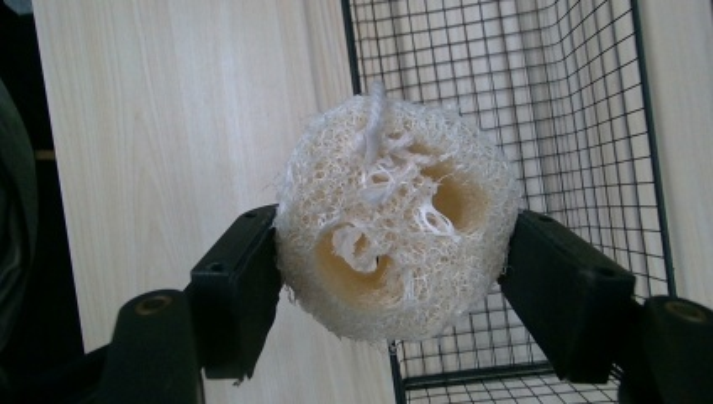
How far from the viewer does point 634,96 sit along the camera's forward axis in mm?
255

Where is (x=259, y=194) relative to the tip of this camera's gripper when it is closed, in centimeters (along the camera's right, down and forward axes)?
(-8.1, -1.2, 16.1)

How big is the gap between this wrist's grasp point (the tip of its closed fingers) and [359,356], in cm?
19.0

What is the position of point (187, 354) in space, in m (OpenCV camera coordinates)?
(-0.024, 0.022, 0.052)

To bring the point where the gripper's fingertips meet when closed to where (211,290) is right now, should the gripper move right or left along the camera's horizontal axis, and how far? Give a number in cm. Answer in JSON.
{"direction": "left", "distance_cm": 3.5}

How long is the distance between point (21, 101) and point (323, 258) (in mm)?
482

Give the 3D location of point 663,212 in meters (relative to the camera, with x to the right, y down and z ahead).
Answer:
(0.155, 0.006, 0.183)

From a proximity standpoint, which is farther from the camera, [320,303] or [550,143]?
[550,143]

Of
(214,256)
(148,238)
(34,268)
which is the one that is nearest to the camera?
(214,256)

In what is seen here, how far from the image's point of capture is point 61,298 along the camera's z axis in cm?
37.7

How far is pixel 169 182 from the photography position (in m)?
0.278

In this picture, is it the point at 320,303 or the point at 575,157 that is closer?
the point at 320,303

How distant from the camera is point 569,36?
257 mm

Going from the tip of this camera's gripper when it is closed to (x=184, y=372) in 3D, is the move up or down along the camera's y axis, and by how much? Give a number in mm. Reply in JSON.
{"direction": "down", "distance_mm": 17}

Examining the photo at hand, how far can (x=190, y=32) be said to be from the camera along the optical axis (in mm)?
276

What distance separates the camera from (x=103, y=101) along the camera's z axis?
0.281m

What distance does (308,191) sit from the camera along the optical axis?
0.243 feet

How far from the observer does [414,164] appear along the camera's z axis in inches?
2.92

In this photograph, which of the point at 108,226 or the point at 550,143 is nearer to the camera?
the point at 550,143

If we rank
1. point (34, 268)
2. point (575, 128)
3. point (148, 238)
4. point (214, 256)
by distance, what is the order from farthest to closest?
point (34, 268)
point (148, 238)
point (575, 128)
point (214, 256)

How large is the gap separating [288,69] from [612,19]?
23.4 cm

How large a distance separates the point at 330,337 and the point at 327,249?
0.212 m

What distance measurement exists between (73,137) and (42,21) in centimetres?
9.4

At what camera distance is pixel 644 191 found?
10.02 inches

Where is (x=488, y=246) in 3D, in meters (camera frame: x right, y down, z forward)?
(0.028, 0.010, 0.078)

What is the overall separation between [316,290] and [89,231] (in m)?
0.282
